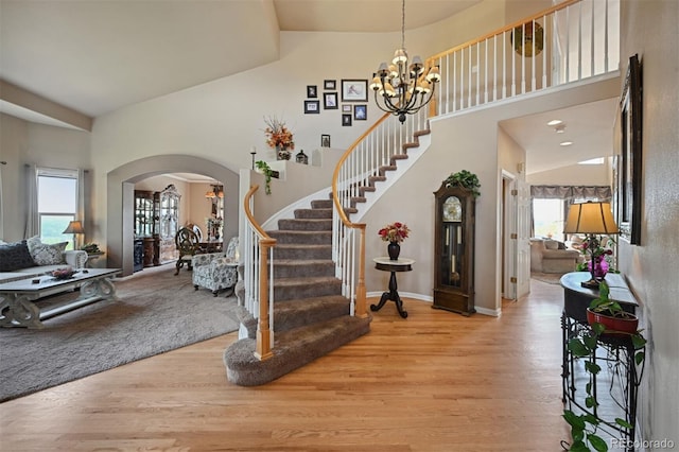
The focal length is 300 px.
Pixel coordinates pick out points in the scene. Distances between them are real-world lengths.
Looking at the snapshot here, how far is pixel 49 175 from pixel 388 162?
21.2 ft

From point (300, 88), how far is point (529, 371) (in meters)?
5.96

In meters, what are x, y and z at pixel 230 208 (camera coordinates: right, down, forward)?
(-2.22, -0.36, 6.14)

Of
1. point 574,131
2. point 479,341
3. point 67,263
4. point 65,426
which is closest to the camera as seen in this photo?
point 65,426

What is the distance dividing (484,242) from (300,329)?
2.77 m

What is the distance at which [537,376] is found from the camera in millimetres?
2498

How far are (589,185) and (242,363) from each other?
37.8 feet

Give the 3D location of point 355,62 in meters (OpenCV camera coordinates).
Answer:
(0.34, -3.38, 6.19)

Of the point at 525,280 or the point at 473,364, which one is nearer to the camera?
the point at 473,364

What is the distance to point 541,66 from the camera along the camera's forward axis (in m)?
5.12

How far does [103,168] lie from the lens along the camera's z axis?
625 cm

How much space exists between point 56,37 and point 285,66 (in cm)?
353

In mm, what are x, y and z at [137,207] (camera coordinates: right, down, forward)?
(-5242, -482, 7797)

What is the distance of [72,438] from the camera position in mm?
1787

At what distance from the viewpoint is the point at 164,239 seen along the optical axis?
9.09 m

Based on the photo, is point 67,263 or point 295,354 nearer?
point 295,354

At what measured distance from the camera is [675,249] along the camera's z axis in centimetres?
113

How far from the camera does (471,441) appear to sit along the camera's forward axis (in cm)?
177

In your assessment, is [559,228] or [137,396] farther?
[559,228]

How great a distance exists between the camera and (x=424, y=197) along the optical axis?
4688 mm

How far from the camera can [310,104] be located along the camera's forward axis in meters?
6.17

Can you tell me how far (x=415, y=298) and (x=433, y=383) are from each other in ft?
8.06

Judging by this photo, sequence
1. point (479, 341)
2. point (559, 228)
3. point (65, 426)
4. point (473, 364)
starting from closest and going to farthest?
point (65, 426)
point (473, 364)
point (479, 341)
point (559, 228)
